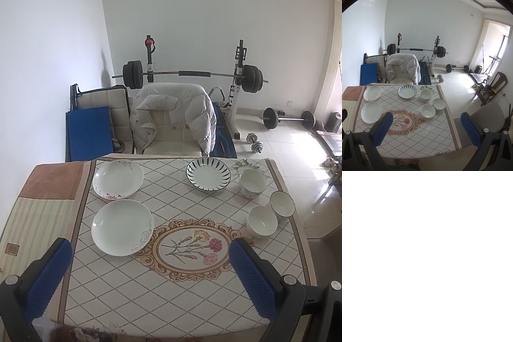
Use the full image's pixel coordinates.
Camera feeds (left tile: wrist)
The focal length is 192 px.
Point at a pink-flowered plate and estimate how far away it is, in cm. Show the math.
Location: (117, 179)
Opposite edges: (92, 184), (144, 174)
Size in pixels = √((144 - 92)² + (184 - 174)²) = 53 px
Actual size ≈ 21.4 cm
Depth = focal length × actual size / size in pixels = 192 × 21.4 / 53 = 77.5 cm
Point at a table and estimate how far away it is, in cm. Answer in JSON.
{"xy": [179, 308], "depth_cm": 45.0}
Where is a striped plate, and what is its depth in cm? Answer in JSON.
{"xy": [208, 172], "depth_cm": 76.4}
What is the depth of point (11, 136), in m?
0.69
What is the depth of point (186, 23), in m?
1.57
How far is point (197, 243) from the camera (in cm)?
57.8
